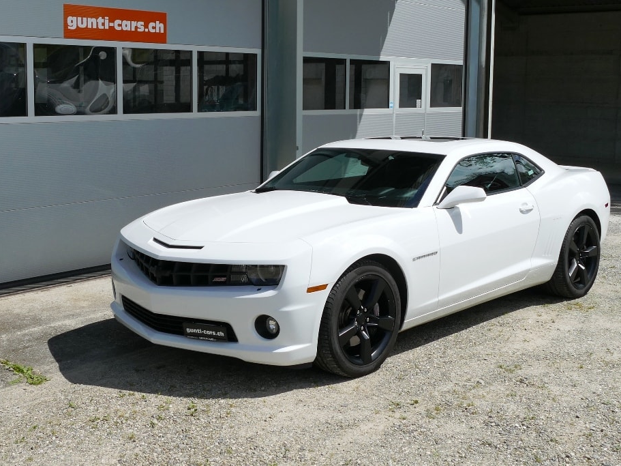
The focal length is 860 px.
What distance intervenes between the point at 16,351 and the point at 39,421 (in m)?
1.41

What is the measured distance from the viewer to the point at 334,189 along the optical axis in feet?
20.8

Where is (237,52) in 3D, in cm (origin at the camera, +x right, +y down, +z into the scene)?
(-86, -212, 1014)

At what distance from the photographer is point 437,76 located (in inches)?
543

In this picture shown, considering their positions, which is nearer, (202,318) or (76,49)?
(202,318)

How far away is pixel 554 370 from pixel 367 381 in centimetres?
123

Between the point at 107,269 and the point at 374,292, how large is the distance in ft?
13.8

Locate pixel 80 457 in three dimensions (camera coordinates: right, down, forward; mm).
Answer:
(-1117, 1091, 4191)

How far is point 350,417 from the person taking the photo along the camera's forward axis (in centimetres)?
469

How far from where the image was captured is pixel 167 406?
4.86m

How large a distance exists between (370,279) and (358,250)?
24 centimetres

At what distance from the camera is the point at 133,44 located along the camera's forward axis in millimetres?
8864

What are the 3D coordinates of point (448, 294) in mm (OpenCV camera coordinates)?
(957, 424, 5950)

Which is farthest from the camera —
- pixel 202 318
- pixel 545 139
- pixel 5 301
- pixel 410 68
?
pixel 545 139

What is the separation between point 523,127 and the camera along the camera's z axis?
22891mm

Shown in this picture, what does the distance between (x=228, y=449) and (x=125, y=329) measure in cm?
239

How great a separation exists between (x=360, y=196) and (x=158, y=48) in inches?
157

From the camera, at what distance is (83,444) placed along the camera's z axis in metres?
4.34

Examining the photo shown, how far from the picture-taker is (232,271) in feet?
16.6

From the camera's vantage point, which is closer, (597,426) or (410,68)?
(597,426)

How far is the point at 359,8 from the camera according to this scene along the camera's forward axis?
11.9m

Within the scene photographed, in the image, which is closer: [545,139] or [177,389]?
[177,389]

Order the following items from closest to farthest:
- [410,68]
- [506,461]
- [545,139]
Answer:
[506,461], [410,68], [545,139]
